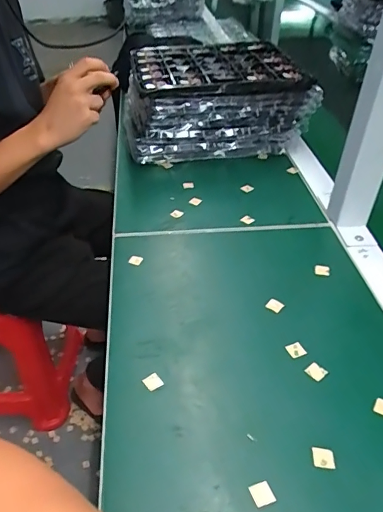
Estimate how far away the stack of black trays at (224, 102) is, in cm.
80.1
